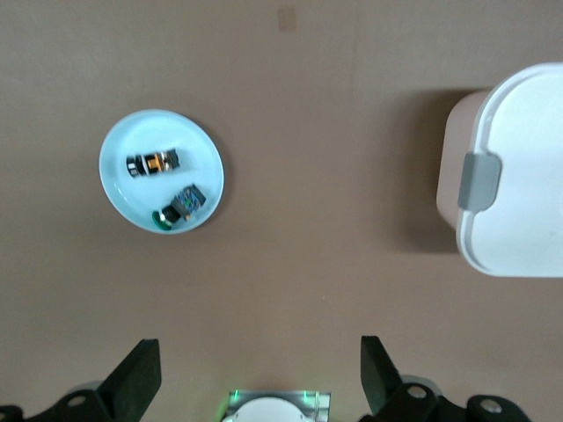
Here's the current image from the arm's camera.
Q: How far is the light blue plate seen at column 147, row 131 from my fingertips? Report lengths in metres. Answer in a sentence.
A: The light blue plate sits 0.431 m from the gripper's fingertips.
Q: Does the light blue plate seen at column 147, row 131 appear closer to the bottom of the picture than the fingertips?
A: No.
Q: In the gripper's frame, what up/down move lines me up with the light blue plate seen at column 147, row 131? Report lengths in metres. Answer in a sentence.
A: For the arm to point straight at the light blue plate seen at column 147, row 131, its up/down shift in the tool frame is 0.155 m up.
